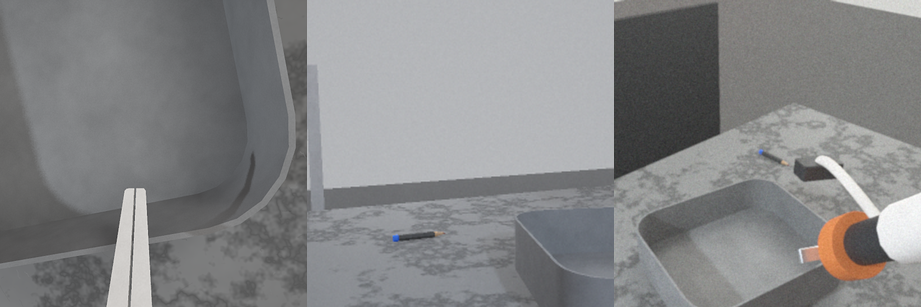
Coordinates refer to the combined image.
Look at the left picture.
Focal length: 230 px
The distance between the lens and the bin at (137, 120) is 179 millimeters.
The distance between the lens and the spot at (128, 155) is 182 millimeters.
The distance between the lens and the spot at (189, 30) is 169 millimeters.
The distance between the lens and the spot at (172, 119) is 176 millimeters.
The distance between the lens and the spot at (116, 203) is 186 millimeters.
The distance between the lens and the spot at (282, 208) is 175 millimeters.
